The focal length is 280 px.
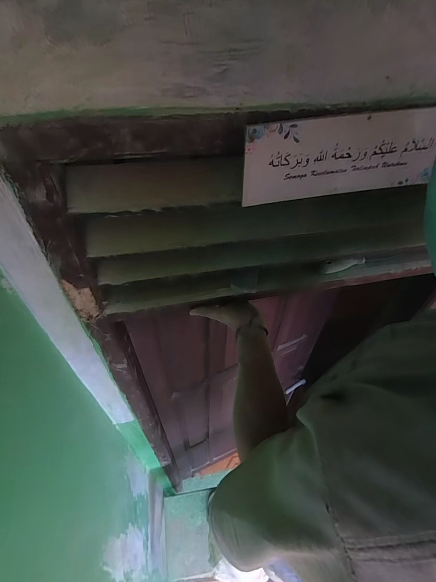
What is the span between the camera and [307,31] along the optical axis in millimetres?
293

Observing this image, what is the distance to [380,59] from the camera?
32.2 cm

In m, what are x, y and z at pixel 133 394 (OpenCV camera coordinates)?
(-0.232, 0.281, 0.735)

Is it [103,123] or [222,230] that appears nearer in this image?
[103,123]

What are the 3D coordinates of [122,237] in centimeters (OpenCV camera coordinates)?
(-14.5, -7.9, 41.7)

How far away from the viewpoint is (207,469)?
1.900 metres

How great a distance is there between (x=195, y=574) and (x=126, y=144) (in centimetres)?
136.5

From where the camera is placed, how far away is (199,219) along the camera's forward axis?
1.377 ft

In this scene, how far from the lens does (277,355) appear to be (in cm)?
119.1

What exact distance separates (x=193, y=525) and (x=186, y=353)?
731mm

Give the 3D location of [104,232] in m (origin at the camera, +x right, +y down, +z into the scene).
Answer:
(-0.167, -0.085, 0.403)

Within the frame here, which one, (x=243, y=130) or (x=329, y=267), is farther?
(x=329, y=267)

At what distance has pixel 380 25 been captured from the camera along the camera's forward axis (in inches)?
11.91

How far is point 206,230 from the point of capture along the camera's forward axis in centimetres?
43.6

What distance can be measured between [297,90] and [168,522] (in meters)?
1.359

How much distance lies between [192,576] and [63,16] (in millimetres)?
1466

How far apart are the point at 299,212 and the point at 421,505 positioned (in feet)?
1.307

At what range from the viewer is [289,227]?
46.3cm

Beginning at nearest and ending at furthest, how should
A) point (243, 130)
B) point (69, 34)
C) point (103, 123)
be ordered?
point (69, 34)
point (103, 123)
point (243, 130)

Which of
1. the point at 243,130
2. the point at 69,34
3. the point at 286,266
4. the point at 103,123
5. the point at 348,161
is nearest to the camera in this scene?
the point at 69,34

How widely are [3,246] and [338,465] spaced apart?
43.9 centimetres

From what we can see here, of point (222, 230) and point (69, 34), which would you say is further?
point (222, 230)

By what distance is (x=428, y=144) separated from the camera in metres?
0.404
